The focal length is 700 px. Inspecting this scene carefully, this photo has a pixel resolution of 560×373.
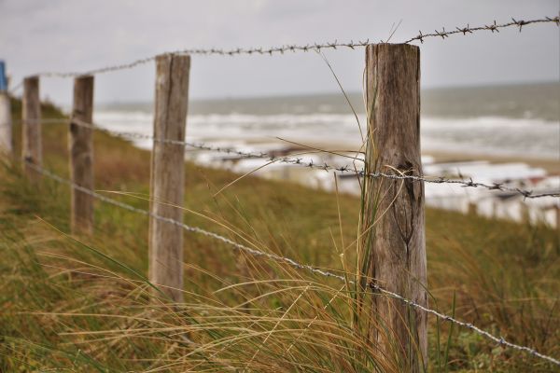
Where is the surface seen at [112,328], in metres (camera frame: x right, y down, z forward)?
(-0.66, 0.56, 2.75)

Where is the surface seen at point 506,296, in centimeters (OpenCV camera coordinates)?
(111, 54, 341)

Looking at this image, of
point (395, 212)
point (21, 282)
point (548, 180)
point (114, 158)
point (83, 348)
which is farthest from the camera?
point (548, 180)

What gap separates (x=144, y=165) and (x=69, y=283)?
6.74 m

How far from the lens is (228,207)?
602 centimetres

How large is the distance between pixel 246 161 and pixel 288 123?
36.5 metres

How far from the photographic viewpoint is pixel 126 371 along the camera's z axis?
2.13m

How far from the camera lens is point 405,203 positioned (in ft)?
6.13

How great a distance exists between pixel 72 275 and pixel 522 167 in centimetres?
2212

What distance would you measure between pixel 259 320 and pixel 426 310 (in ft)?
1.47

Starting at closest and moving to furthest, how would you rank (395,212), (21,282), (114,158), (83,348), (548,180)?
(395,212) < (83,348) < (21,282) < (114,158) < (548,180)

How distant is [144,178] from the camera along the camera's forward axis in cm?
925

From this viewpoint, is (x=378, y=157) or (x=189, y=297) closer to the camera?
(x=378, y=157)

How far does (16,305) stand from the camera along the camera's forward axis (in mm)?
2877

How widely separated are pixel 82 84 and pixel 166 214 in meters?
1.76

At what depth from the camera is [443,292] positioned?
344 centimetres

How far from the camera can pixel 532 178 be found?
20484 mm

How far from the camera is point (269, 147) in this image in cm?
3956

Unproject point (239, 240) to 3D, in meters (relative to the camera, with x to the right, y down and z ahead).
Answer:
(-0.26, 0.34, 4.46)

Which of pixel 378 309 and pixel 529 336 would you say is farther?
pixel 529 336

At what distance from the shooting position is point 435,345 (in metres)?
2.79

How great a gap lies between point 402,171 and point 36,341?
1562 millimetres

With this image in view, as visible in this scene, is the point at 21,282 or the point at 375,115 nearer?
the point at 375,115
